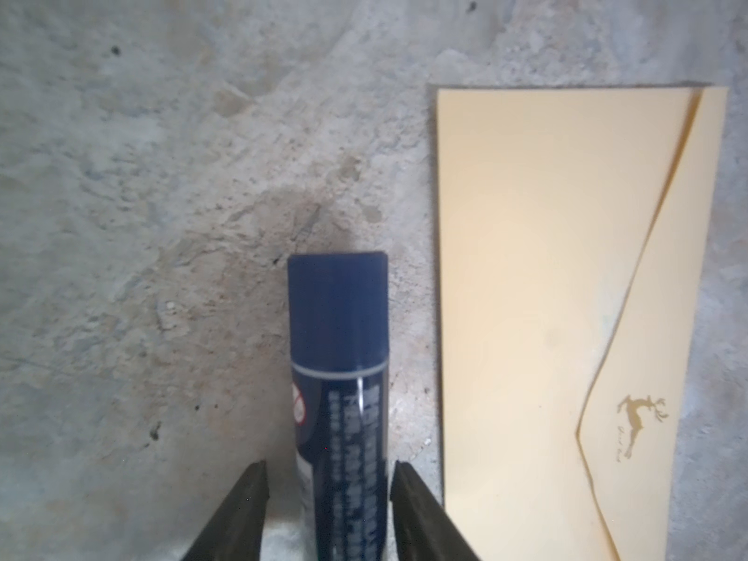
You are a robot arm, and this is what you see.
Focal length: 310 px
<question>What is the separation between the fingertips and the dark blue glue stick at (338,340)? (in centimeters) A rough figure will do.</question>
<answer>Approximately 5 cm.</answer>
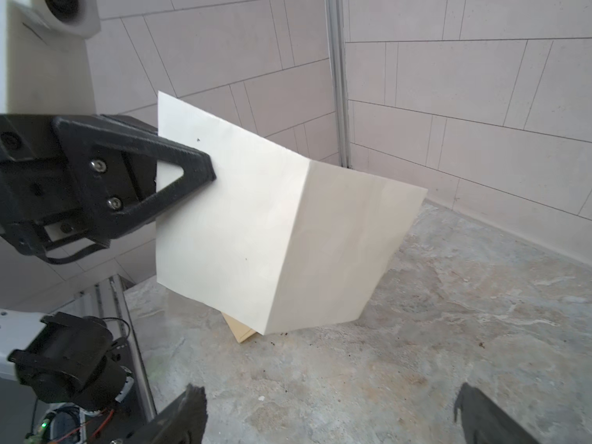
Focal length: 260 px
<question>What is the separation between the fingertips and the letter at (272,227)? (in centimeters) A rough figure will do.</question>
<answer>Approximately 10 cm.</answer>
